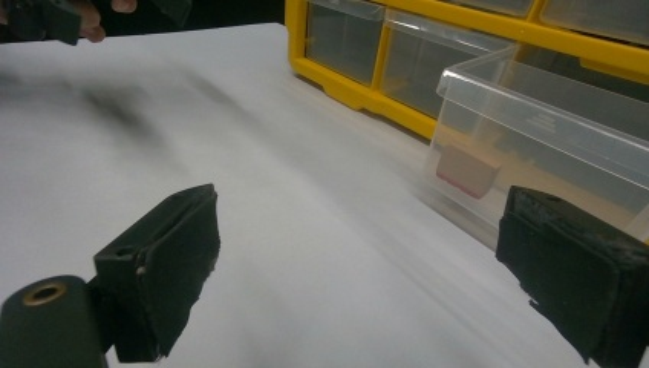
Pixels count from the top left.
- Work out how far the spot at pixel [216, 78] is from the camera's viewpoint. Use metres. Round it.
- 0.40 m.
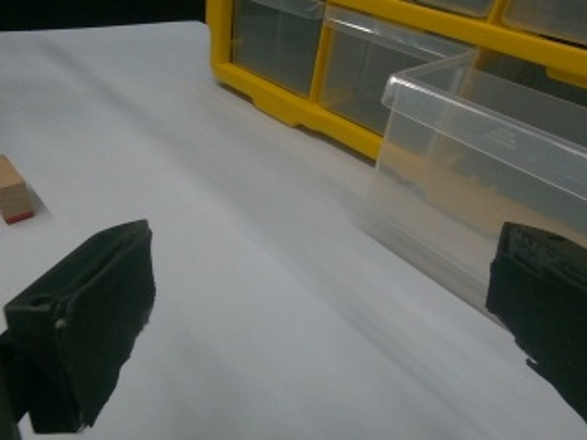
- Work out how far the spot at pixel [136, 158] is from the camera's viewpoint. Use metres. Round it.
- 0.29 m.
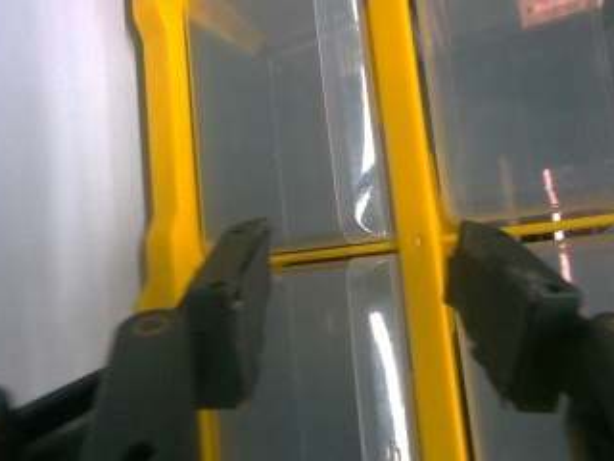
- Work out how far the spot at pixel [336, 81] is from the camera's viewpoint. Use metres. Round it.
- 0.13 m.
